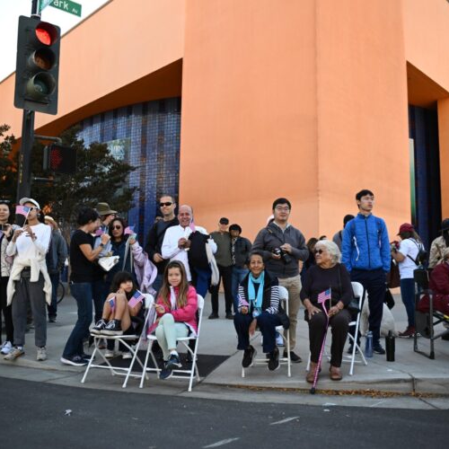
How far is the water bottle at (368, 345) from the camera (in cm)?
588.3
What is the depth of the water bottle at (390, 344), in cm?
558.2
